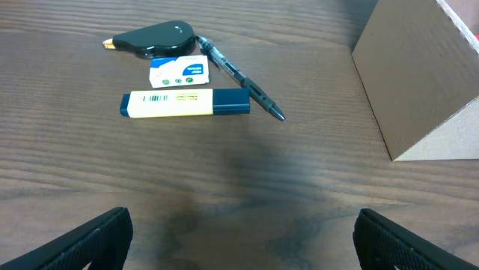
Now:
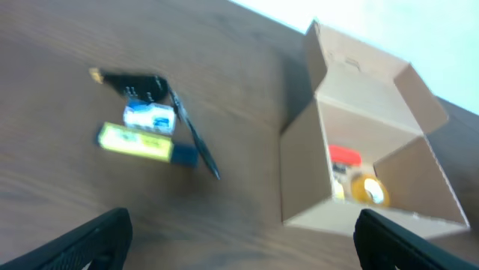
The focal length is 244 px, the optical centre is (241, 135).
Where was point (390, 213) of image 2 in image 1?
out of view
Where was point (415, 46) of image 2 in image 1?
out of view
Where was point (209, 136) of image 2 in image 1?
[257, 74]
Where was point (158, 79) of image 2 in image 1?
[177, 25]
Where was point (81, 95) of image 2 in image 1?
[98, 67]
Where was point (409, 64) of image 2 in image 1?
out of view
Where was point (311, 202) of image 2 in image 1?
[443, 107]
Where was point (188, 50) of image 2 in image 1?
out of view
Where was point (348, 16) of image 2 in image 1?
out of view
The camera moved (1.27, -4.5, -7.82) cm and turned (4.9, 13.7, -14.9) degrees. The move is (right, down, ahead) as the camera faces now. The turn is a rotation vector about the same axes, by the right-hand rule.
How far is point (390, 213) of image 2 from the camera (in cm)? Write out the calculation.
Same point in image 1: out of view, so can't triangulate
Depth ~ 24.9 cm
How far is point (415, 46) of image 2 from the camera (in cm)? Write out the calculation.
Same point in image 1: out of view, so can't triangulate
Depth ~ 61.9 cm
